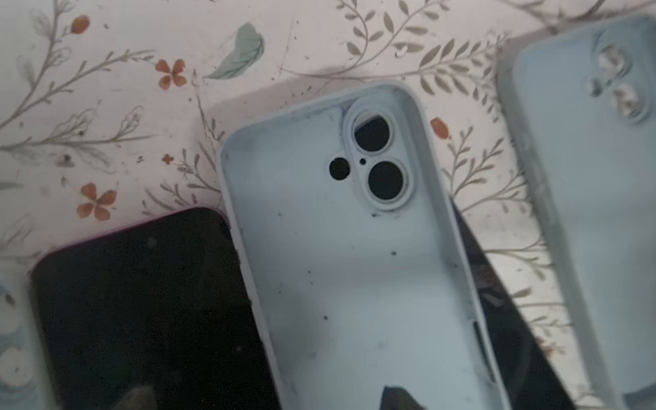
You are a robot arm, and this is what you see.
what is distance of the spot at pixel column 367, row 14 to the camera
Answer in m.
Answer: 0.153
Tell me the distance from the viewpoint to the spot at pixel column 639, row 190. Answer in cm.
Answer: 18.2
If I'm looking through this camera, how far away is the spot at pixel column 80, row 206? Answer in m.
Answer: 0.116
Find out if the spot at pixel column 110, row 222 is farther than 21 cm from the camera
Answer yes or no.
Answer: no
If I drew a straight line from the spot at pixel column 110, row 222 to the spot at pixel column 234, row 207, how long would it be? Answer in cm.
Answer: 4.7
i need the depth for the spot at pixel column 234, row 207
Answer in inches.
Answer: 5.1
